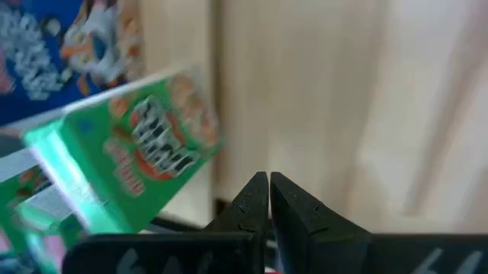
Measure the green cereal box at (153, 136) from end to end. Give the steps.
Real size ≈ 12.2 cm
Endpoints: (63, 193), (206, 104)
Apparent size = sqrt((206 - 63)^2 + (193 - 104)^2) = 168 px
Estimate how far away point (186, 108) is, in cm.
19.3
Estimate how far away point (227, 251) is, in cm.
3.5
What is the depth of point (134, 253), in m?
0.04
